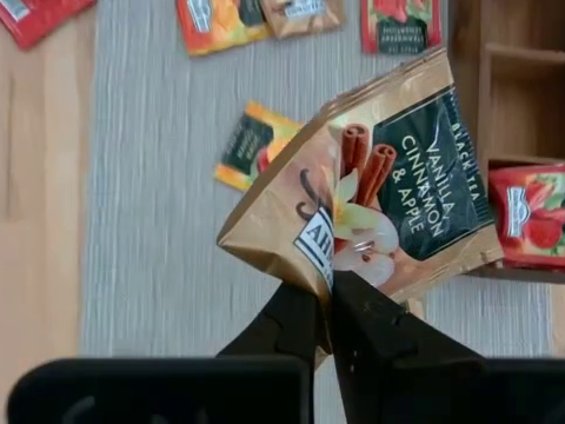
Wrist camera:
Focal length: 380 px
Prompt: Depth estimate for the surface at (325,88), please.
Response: approximately 303 mm

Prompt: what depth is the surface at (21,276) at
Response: approximately 275 mm

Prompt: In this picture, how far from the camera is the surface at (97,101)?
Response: approximately 290 mm

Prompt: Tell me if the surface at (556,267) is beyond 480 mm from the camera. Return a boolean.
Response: false

